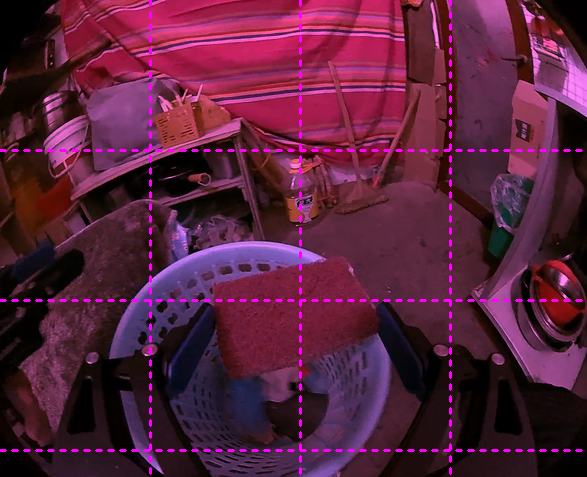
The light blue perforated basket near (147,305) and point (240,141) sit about 63 cm from each other.
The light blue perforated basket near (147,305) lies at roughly 20 cm from the camera.
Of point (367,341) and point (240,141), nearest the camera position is point (367,341).
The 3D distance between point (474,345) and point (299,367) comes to 67 cm.
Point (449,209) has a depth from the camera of 112 cm.
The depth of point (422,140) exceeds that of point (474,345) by 67 cm.
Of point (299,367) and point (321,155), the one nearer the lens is point (299,367).
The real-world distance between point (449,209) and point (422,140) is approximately 48 cm.
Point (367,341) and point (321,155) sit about 118 cm from each other.
